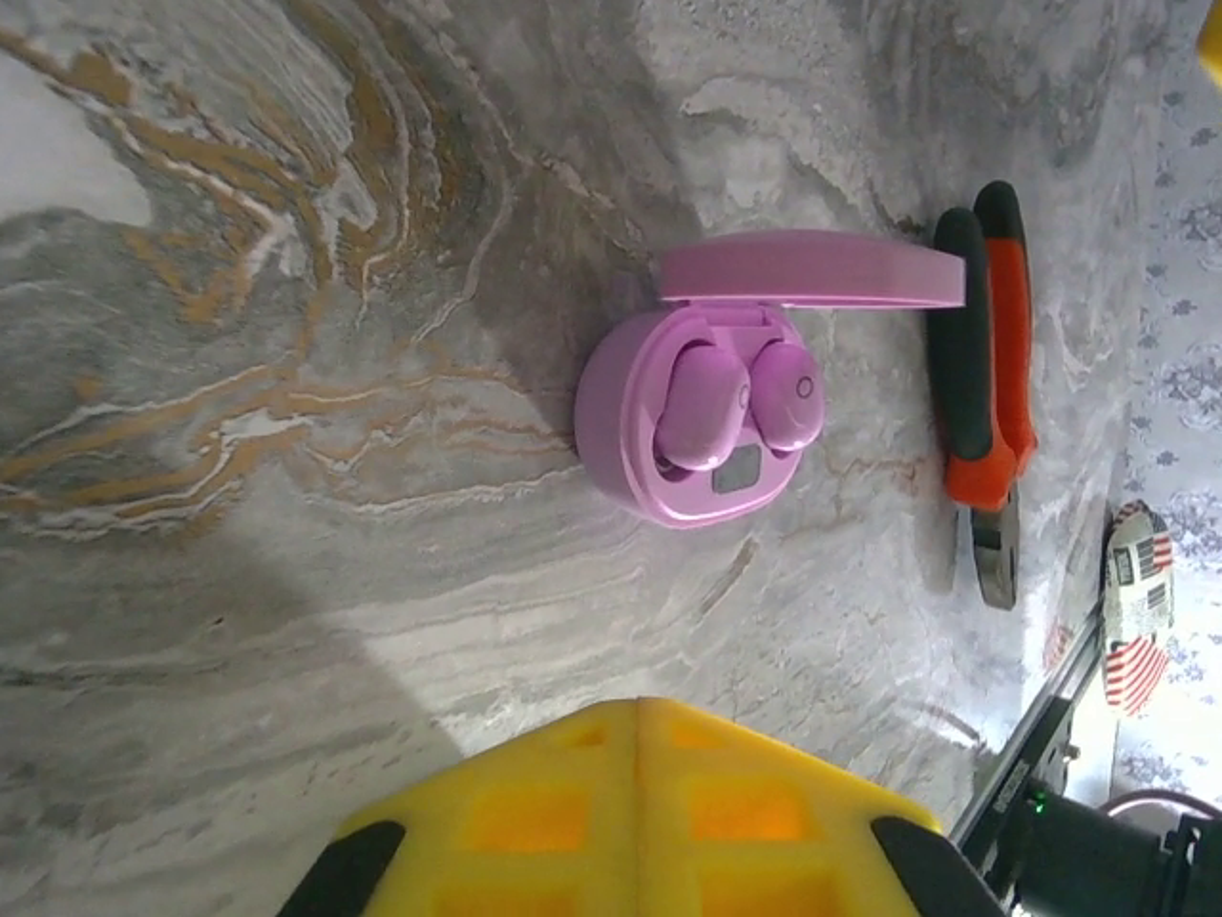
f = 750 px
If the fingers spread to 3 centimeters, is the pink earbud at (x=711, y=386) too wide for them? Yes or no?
No

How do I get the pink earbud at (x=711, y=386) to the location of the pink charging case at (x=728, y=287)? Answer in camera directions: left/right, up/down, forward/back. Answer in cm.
Right: 0.1 centimeters; up: 1.3 centimeters; back: 1.5 centimeters

